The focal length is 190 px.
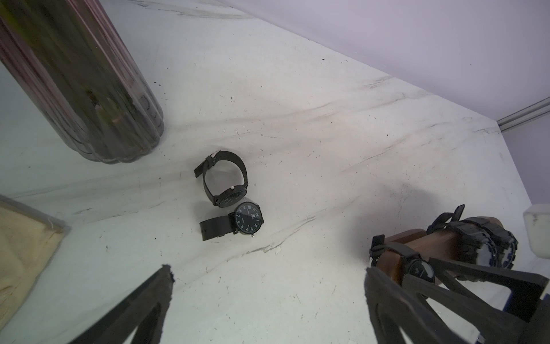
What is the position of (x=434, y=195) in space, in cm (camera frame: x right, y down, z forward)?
(34.1, 5.1, 40.1)

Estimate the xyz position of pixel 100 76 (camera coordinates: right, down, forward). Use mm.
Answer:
(-141, -72, 160)

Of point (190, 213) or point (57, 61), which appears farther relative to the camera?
point (190, 213)

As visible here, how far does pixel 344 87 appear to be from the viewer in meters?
0.432

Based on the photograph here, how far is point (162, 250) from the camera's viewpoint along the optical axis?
0.737 ft

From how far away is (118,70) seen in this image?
17.3 cm

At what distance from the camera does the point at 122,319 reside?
0.065 metres

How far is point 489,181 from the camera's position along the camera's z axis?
1.588 feet

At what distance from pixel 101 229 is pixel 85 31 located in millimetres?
181

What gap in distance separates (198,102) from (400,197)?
1.307ft

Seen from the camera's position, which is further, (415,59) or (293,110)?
(415,59)

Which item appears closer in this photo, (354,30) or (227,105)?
(227,105)

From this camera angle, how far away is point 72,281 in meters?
0.193

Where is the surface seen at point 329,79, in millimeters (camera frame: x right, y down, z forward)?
(130, -185, 425)

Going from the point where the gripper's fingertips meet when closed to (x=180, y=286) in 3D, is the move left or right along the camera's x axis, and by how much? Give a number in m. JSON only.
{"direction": "left", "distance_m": 0.101}

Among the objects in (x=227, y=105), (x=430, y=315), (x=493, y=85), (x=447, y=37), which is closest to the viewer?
(x=430, y=315)

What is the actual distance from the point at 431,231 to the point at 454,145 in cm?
34.6

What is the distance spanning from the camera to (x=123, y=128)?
206mm

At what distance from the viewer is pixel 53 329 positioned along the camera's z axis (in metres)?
0.178

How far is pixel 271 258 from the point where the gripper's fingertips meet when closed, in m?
0.175

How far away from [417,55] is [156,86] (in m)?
0.588

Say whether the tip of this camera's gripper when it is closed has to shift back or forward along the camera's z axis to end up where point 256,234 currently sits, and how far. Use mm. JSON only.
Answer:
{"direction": "forward", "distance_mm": 168}

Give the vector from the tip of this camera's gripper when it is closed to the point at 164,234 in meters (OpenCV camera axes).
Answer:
(-0.126, 0.022, 0.135)

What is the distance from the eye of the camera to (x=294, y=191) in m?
0.303

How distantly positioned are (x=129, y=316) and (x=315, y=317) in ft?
0.819

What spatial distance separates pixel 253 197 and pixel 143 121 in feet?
0.529

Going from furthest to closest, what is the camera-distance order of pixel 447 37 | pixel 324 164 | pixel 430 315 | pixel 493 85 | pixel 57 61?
pixel 493 85
pixel 447 37
pixel 324 164
pixel 57 61
pixel 430 315
